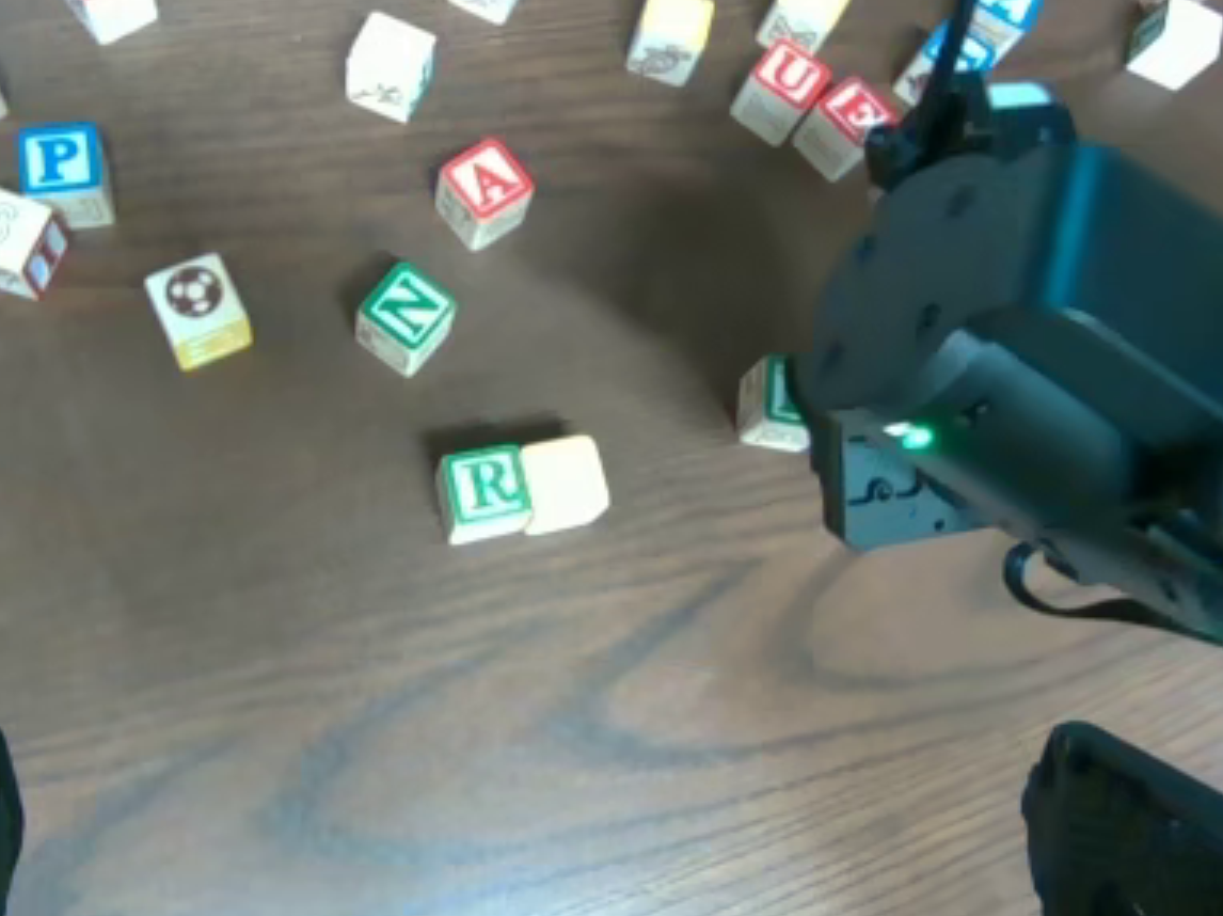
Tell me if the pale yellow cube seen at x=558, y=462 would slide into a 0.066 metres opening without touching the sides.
yes
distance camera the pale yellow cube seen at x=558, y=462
40.3 centimetres
